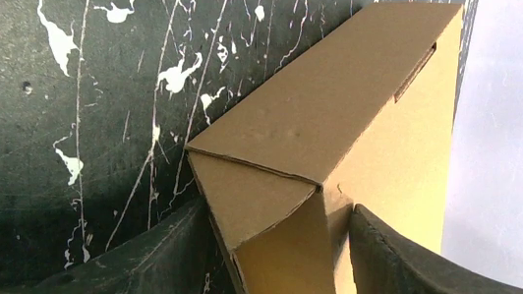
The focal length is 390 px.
How much space is there between your fingertips and the paper box near (337, 112) in centimetres? Return JSON.
Answer:
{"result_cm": 4}
